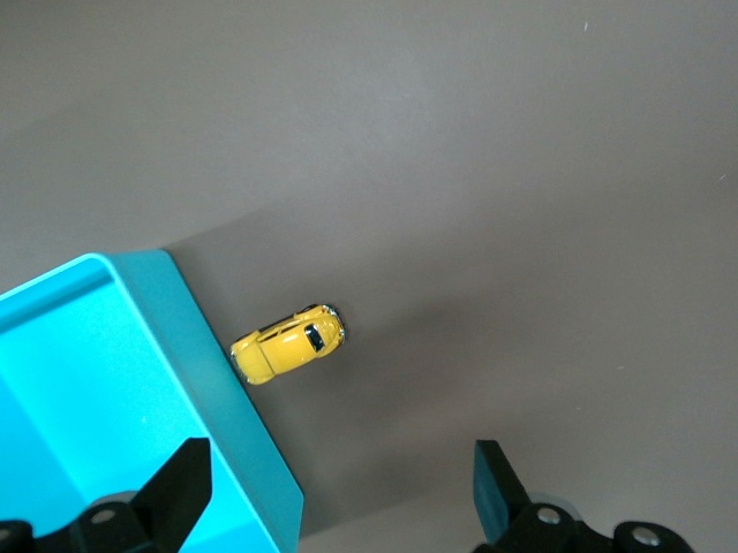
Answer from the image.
### How wide is the car, for grasping purposes? Answer in millimeters. Roughly is fine. Answer in JSON.
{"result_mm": 44}

### Next: overall length of the car. Answer in millimeters. Roughly is fine. Answer in JSON.
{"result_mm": 102}

